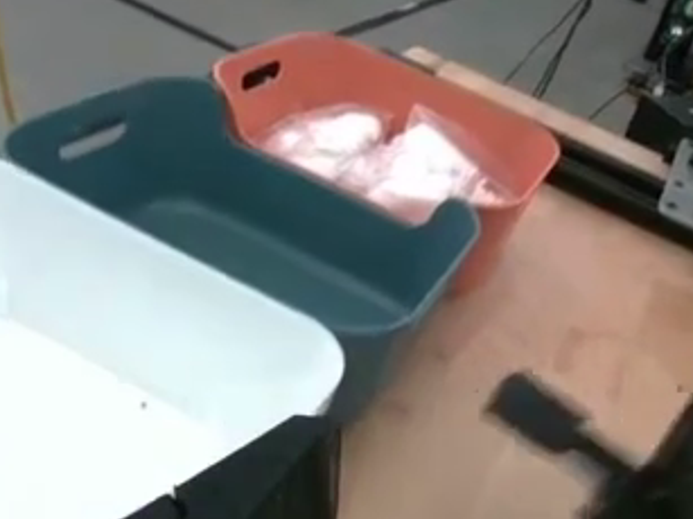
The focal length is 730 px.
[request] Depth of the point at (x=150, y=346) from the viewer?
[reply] 32.8 centimeters
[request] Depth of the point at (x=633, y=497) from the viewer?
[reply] 24.7 centimeters
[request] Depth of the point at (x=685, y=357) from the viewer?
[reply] 45.3 centimeters
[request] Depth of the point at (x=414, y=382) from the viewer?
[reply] 38.7 centimeters
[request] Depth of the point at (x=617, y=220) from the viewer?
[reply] 58.6 centimeters
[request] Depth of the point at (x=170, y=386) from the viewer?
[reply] 33.4 centimeters
